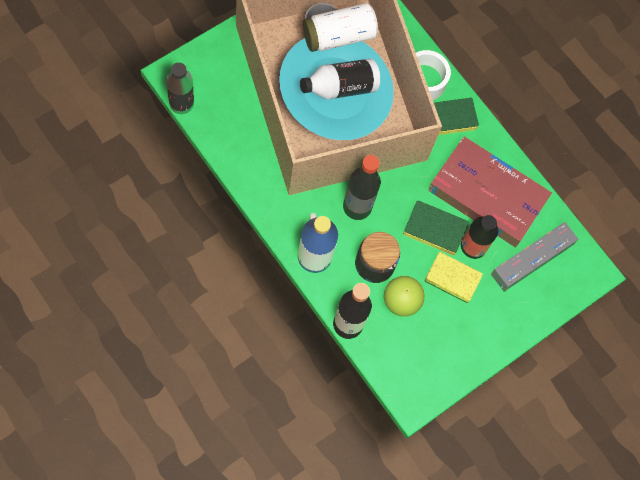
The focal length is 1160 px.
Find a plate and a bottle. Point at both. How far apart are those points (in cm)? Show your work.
Plate: at (335, 111), depth ≈ 234.0 cm
Bottle: at (353, 312), depth ≈ 210.7 cm
Offset across the image ≈ 39.3 cm
Depth offset = 234.0 - 210.7 = 23.3 cm
Total distance = √(offset across the image² + depth offset²) = √(39.3² + 23.3²) = 45.7 cm
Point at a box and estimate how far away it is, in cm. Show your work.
Pixel: (489, 190)
Edges: (445, 162), (533, 220)
Apparent size = √((533 - 445)² + (220 - 162)²) = 105 px
Actual size ≈ 21.1 cm
Depth = focal length · actual size / apparent size = 1160 · 21.1 / 105 = 233.1 cm
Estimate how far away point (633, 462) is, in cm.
298.1
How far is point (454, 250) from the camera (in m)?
2.307
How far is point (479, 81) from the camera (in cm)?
330.2
